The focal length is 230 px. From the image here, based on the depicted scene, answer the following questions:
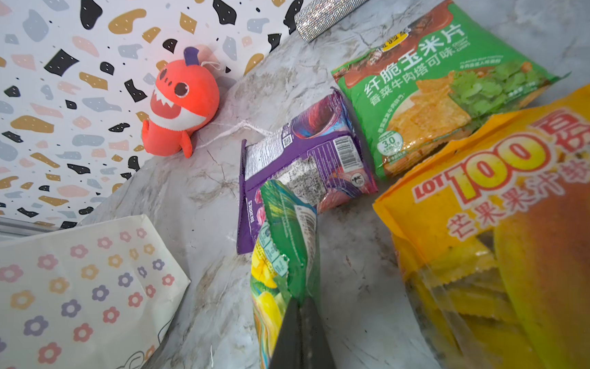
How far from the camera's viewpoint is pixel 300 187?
217 millimetres

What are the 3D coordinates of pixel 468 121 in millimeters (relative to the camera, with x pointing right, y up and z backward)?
(132, 45, -171)

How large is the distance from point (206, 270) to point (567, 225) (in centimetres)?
32.0

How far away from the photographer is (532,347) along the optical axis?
0.271ft

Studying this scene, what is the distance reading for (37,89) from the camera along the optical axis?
1.380 feet

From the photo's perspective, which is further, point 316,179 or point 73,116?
point 73,116

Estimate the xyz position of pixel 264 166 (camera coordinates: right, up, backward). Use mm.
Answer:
(-35, 19, -259)

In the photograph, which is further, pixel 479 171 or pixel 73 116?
pixel 73 116

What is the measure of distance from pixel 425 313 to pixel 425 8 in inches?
11.48

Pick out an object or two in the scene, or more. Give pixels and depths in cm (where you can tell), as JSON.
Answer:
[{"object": "green-yellow packet", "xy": [283, 252]}, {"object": "orange-yellow mango packet", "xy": [511, 223], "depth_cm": 9.8}, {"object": "green packet", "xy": [433, 80], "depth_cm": 18.9}, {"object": "purple packet", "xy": [298, 159], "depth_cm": 23.1}]

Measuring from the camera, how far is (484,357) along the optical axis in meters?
0.093

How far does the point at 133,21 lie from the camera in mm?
373

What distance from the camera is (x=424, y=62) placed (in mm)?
195

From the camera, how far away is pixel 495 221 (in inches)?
4.00

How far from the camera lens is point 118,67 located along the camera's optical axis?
42.1 cm

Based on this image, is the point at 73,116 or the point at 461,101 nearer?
the point at 461,101

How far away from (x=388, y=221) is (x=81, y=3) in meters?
0.509

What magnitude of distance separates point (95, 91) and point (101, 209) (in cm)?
30.9
